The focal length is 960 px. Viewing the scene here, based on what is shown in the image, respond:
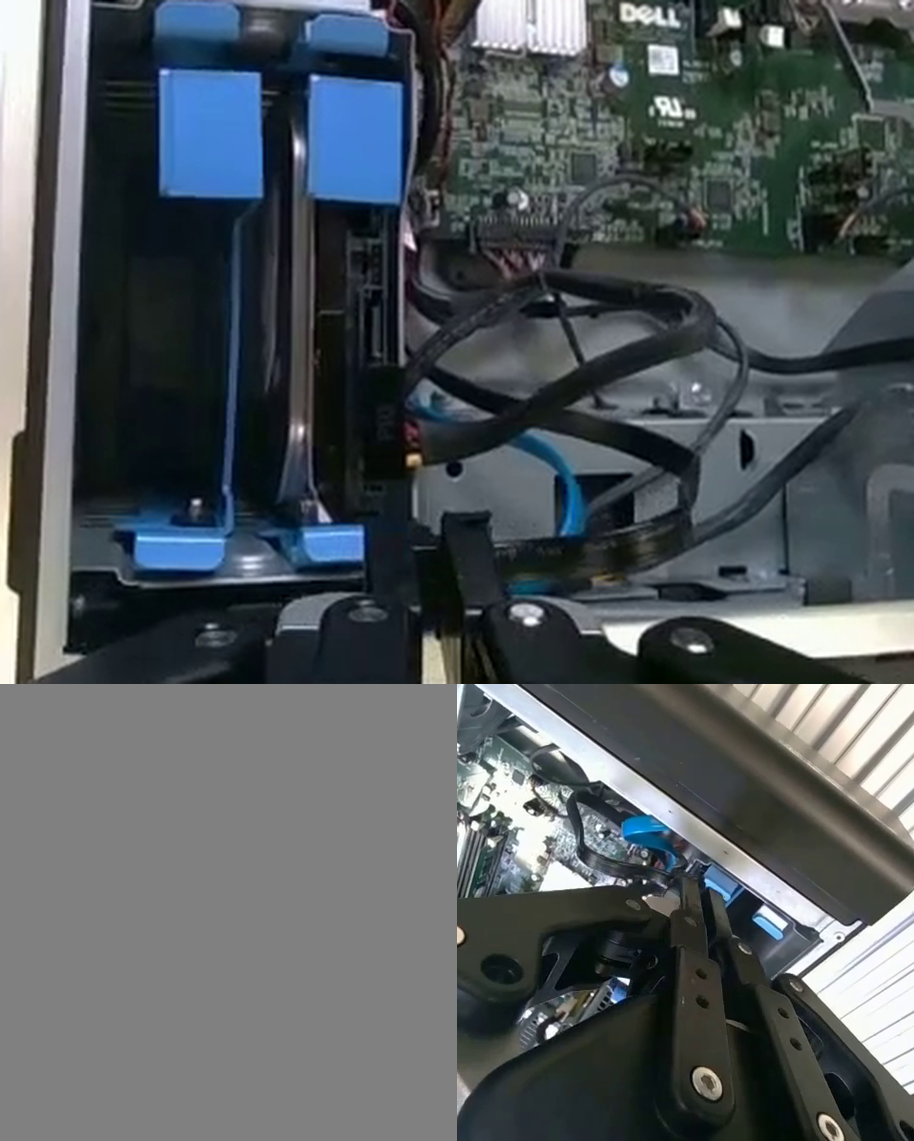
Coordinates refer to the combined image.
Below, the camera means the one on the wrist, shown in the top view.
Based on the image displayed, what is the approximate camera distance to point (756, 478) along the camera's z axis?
0.29 meters

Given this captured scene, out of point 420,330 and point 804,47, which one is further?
point 804,47

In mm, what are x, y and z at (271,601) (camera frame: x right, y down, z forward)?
(-36, 50, 186)

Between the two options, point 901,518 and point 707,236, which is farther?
point 707,236

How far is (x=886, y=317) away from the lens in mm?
333

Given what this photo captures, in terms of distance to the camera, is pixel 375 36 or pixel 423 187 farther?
pixel 423 187

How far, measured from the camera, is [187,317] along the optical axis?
0.33 meters

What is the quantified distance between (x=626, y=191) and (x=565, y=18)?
6.9cm

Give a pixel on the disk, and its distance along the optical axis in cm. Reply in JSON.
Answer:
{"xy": [295, 362], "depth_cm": 19.7}

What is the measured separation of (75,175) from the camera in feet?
0.54

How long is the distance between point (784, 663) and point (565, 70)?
29.2 centimetres

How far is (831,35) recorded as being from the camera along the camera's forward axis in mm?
389

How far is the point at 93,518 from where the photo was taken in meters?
0.19

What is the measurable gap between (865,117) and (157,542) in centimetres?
35.0

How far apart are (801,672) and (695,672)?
0.01m

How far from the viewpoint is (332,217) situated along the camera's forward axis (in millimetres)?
196

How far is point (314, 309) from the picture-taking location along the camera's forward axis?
0.646 ft

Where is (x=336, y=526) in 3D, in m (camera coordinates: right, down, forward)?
(-0.024, 0.036, 0.189)
